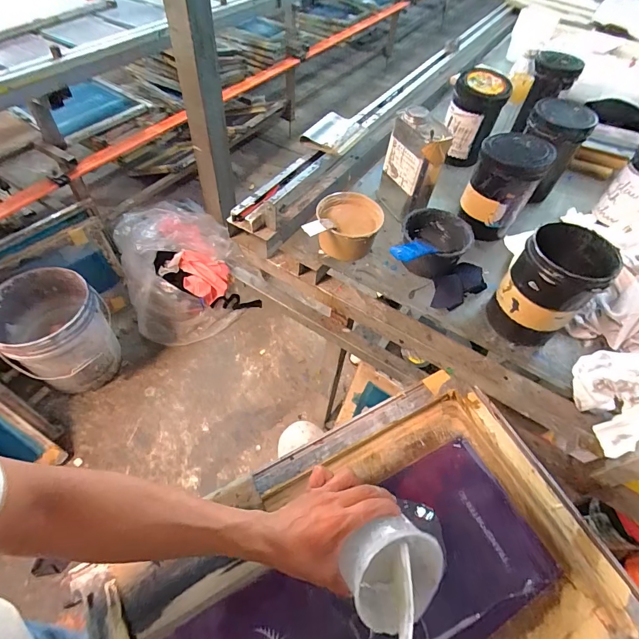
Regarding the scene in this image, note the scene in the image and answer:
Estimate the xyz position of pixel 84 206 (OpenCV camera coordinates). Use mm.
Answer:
(-819, -395, 1279)

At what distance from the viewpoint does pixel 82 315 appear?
3.562ft

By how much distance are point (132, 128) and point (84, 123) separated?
0.578 ft

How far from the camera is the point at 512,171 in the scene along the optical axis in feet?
2.009

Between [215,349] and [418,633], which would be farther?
[215,349]

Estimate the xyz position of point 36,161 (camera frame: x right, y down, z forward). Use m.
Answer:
(-1.253, -0.703, 1.613)

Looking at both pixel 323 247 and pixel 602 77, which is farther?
pixel 602 77

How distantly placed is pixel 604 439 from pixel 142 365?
1.372 metres

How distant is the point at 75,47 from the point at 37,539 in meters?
1.066

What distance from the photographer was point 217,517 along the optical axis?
0.401 meters

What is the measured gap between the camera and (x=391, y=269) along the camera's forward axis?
68.1 centimetres

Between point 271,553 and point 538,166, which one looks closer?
point 271,553

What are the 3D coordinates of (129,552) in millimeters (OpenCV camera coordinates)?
(-183, 223, 371)

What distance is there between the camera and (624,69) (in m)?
1.033

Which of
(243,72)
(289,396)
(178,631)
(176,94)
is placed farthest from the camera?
(243,72)

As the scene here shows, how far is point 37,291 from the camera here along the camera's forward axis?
116.7cm

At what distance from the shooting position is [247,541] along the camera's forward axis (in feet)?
1.331

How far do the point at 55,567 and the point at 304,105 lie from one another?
2.673 m

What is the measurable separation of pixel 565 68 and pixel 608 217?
38.0cm

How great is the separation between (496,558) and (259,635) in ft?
1.105

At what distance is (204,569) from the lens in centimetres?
50.9

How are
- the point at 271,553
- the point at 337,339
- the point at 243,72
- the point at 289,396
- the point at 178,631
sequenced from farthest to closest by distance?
the point at 243,72, the point at 289,396, the point at 337,339, the point at 178,631, the point at 271,553

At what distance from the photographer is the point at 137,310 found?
1492 mm
